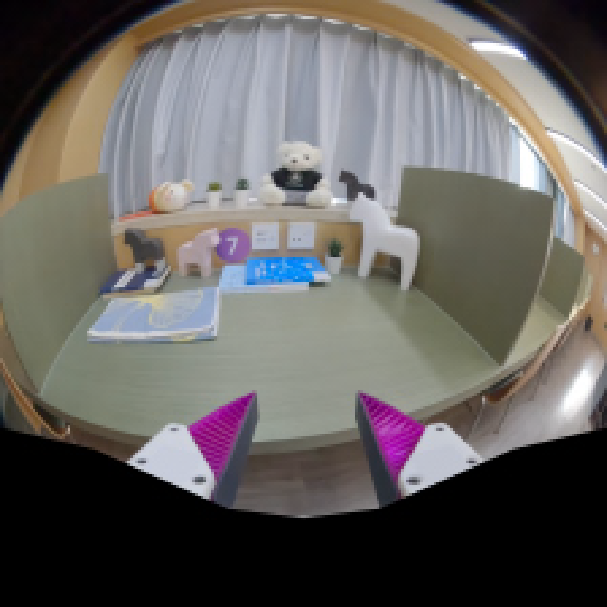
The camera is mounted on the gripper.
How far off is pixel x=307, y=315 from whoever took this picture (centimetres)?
54.7 cm
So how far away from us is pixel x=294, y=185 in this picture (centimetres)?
73.9 cm
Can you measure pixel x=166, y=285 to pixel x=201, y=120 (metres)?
0.890 m
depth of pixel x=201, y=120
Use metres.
0.830 m
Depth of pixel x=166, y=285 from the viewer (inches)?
25.1 in
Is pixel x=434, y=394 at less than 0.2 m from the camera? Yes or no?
no
